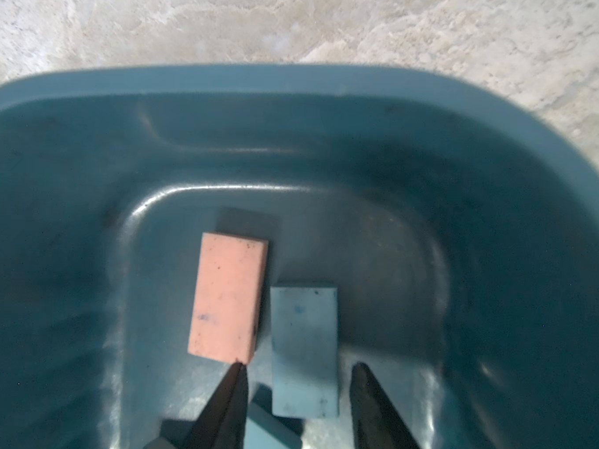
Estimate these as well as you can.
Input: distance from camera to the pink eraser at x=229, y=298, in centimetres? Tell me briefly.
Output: 11.4 cm or so.
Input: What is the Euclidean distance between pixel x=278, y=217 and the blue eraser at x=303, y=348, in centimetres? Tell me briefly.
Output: About 4.7 cm, straight-line.
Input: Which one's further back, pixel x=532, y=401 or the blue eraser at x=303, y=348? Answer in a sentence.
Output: The blue eraser at x=303, y=348 is farther.
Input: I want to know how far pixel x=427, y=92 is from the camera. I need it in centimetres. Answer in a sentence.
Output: It's roughly 5.3 cm from the lens.
